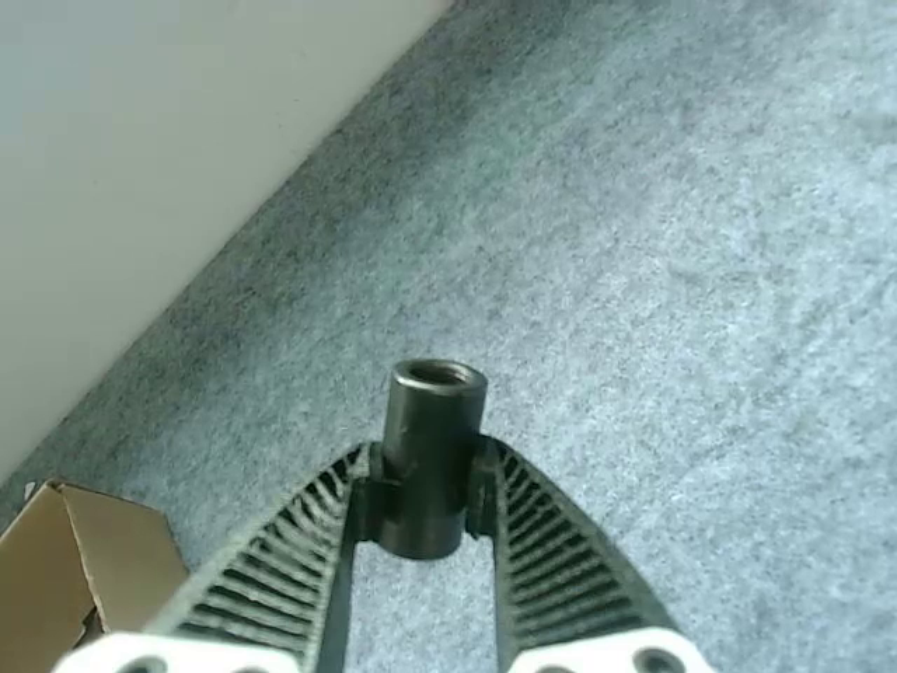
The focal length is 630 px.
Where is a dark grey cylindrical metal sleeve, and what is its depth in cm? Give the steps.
Position in the image: (437, 396)
Opposite edges: (416, 558), (441, 361)
Span in pixels = sqrt((441 - 416)**2 + (558 - 361)**2) = 199 px
Actual span ~ 3.7 cm
Distance from the camera = focal length * actual span / span in pixels = 630 * 3.7 / 199 = 11.7 cm
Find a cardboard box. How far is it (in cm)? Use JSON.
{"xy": [91, 564], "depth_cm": 24.0}
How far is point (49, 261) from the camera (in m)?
0.358
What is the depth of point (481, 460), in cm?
11.6
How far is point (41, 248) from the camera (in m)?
0.352
